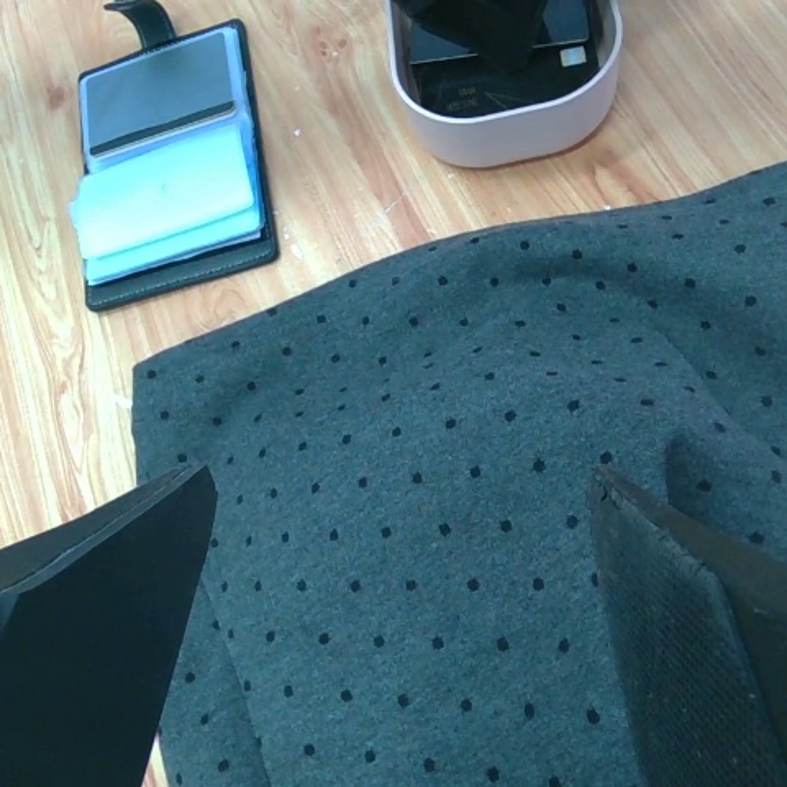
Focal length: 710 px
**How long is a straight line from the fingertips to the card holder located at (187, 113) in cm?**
30.6

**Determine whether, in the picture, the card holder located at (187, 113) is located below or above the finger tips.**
above

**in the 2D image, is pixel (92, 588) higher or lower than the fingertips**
lower

